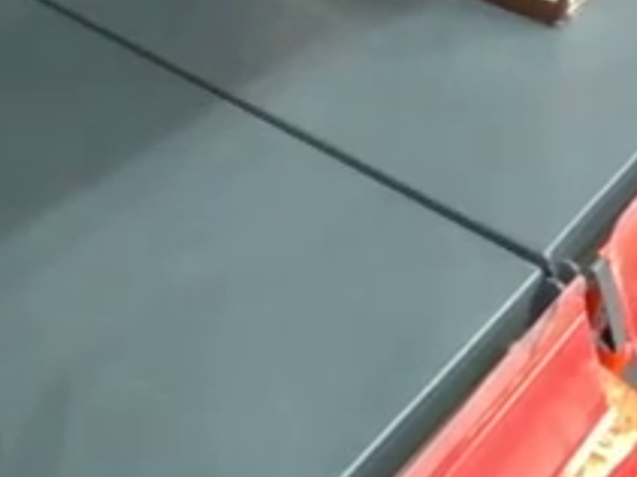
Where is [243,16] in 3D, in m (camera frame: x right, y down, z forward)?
(-0.029, -0.085, 0.375)

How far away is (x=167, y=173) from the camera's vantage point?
301 mm

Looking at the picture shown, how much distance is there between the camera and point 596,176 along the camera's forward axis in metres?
0.321

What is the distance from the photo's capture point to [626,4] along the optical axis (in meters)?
0.395

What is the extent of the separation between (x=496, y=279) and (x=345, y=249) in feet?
0.141

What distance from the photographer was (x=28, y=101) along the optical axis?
32.6 centimetres

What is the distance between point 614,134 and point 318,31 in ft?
0.370

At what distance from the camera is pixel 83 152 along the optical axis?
307 millimetres

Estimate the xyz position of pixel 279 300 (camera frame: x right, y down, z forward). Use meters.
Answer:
(-0.011, 0.017, 0.270)

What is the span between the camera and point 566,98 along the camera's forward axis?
0.347m

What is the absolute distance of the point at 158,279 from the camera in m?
0.273

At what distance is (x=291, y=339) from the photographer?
0.261m

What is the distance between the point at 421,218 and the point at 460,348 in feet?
0.159

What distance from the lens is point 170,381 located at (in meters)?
0.250

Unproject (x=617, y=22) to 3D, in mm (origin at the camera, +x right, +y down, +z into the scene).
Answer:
(115, -84, 385)
